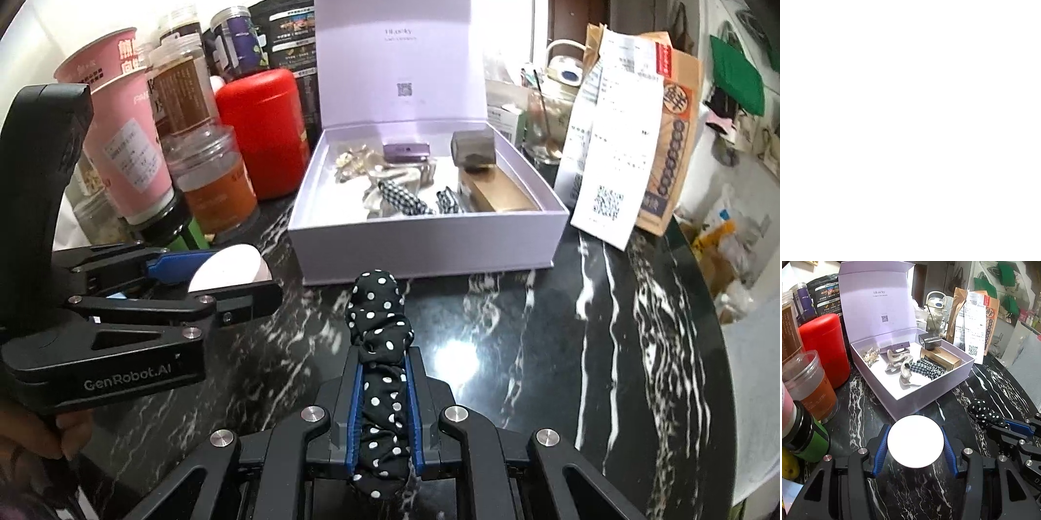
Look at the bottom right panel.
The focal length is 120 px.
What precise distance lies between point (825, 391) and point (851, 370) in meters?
0.13

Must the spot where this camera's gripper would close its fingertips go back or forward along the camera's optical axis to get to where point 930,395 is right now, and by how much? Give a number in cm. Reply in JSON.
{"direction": "forward", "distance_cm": 8.3}

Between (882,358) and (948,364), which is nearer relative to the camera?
(948,364)

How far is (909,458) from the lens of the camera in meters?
0.09

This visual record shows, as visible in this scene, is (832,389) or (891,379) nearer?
(832,389)

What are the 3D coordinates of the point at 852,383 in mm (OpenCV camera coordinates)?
(-132, -16, 252)

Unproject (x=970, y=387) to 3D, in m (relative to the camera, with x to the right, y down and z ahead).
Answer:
(0.142, -0.008, 0.271)

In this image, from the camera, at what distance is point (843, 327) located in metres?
0.26

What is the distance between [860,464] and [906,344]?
27.2 centimetres

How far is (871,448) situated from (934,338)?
0.875ft

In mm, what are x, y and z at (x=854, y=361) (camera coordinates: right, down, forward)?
(-147, -77, 287)

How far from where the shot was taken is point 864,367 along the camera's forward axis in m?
0.22

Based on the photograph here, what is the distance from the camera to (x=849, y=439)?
0.17 metres

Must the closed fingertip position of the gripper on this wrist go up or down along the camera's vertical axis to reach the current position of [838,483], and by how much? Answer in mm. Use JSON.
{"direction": "down", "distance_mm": 21}

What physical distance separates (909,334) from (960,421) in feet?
0.99

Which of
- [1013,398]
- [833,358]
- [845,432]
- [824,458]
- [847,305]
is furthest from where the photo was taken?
[1013,398]

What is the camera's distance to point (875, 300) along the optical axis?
0.26m

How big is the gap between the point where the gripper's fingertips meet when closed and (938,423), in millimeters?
85

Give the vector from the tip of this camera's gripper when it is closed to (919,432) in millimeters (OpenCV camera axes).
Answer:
(4, -4, -27)

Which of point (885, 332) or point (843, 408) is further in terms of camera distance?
point (885, 332)

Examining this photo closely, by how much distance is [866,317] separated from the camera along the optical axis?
0.26 meters

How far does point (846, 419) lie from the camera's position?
0.624ft

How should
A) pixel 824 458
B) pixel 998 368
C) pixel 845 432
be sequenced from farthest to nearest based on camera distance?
pixel 998 368 → pixel 845 432 → pixel 824 458

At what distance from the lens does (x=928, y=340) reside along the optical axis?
10.51 inches

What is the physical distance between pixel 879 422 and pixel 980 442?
178 mm

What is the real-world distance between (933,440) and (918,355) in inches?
11.22

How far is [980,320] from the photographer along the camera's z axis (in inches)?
11.70
